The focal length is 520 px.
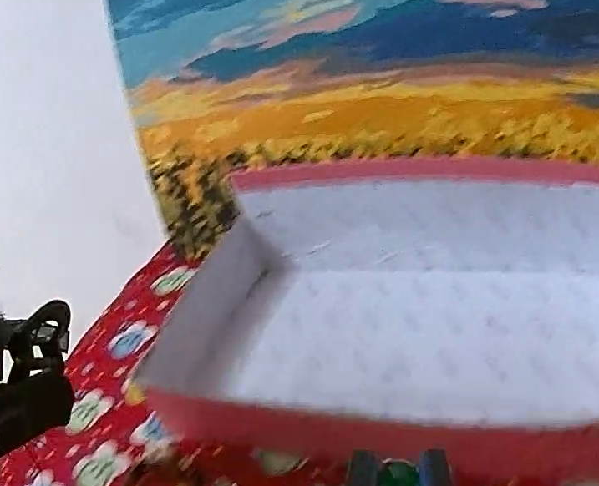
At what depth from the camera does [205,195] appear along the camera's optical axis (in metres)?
0.427

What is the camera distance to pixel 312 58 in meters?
0.333

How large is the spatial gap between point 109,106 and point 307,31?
258 mm

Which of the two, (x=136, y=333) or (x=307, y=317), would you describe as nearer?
(x=307, y=317)

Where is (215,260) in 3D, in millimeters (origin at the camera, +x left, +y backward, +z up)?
(59, -355, -11)

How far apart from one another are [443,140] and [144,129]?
247 mm

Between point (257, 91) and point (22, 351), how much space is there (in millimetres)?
253

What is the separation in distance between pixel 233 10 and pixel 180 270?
8.99 inches

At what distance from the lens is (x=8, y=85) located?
0.540 meters

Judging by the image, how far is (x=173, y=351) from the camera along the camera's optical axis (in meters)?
0.304

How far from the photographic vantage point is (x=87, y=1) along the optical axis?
1.431 ft

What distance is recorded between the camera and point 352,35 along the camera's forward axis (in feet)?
1.033

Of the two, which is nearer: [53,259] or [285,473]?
[285,473]

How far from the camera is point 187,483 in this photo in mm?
257

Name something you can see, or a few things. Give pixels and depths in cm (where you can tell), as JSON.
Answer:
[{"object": "green bead", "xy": [398, 479]}, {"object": "sunflower-field painting", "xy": [452, 7], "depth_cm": 27.9}, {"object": "pink box", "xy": [393, 425], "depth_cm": 20.0}]

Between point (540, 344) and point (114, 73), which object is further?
point (114, 73)

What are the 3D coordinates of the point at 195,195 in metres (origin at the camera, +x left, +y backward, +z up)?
(0.089, -0.431, 0.042)

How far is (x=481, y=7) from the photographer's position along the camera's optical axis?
27.1 centimetres
